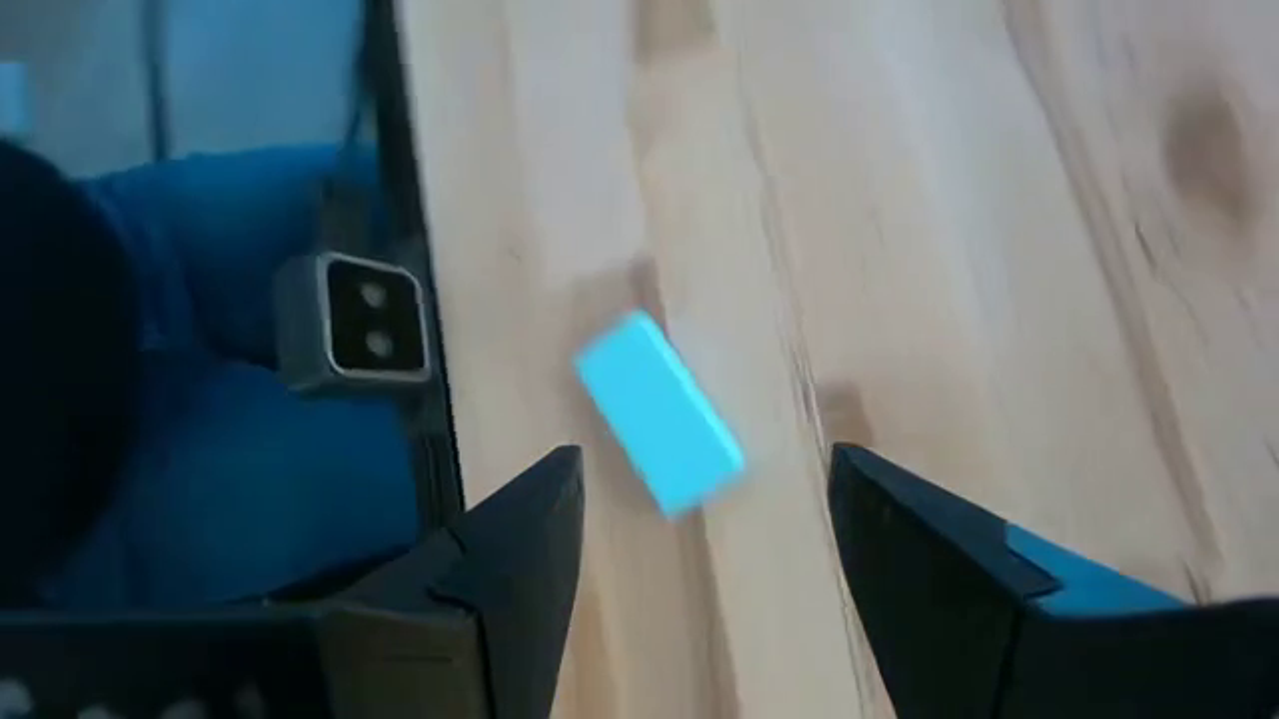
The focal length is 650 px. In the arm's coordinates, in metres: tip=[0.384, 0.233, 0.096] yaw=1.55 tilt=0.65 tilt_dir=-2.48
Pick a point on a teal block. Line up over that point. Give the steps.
Teal block: pixel (660, 412)
Where the gripper would land: (829, 462)
Error right in the image ~ -0.048 m
Error up in the image ~ 0.015 m
Image right, in the arm's axes = (cos(yaw), sin(yaw)) = (cos(1.55), sin(1.55)) = (0.021, 1.000)
Image up, in the arm's axes = (-sin(yaw), cos(yaw)) = (-1.000, 0.021)
Move = error right * image right + error up * image up = -0.048 * (0.021, 1.000) + 0.015 * (-1.000, 0.021) = (-0.016, -0.048) m
New position = tip + move = (0.384, 0.233) + (-0.016, -0.048) = (0.368, 0.185) m
Distance to move = sqrt((-0.016)**2 + (-0.048)**2) = 0.051 m
Lined up before moving (within 0.02 m)? 0.051 >= 0.02, so no
